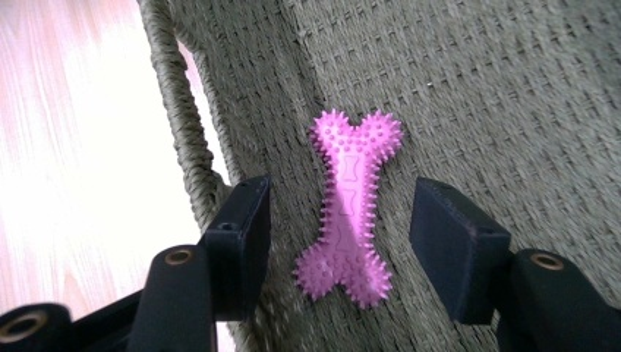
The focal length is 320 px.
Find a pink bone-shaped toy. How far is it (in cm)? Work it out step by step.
Pixel: (349, 206)
Edges: (343, 285), (353, 125)
Size in pixels = sqrt((353 - 343)**2 + (285 - 125)**2) = 160 px
True size ~ 9.5 cm
Distance = focal length * true size / size in pixels = 320 * 9.5 / 160 = 19.0 cm
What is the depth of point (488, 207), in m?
0.20
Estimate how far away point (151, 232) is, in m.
0.24
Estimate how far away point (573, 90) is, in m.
0.20
